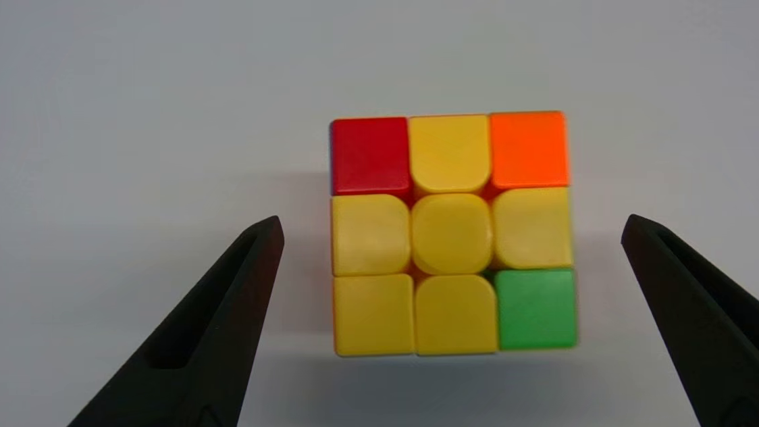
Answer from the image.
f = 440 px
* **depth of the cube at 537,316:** 104 mm.
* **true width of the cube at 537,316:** 19 mm.
